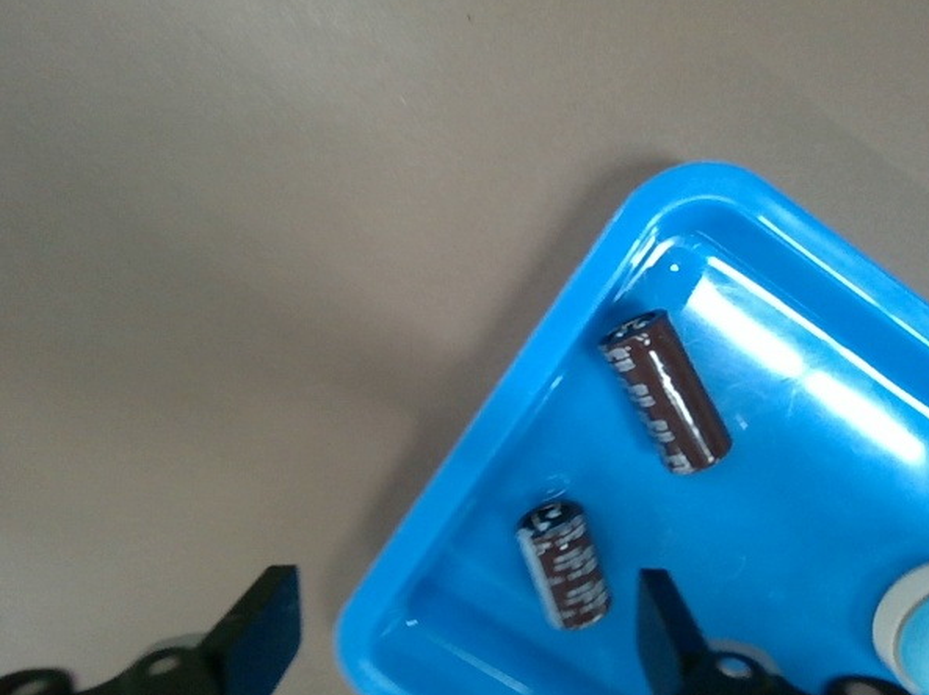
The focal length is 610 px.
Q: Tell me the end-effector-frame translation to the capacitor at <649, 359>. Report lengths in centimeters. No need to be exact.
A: 6 to the right; 6 up; 7 forward
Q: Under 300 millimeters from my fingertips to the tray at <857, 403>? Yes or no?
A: Yes.
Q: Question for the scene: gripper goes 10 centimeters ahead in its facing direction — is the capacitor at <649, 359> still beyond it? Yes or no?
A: No.
